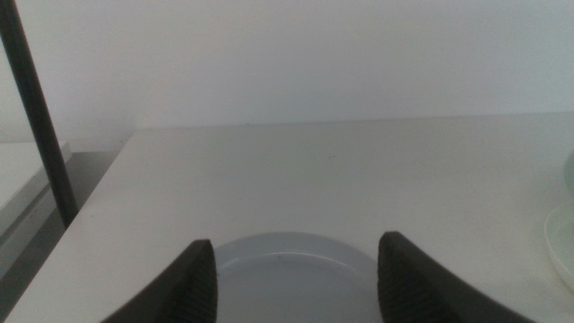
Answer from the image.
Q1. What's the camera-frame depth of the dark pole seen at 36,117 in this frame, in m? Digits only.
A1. 0.396

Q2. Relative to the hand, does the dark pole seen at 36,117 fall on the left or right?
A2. left

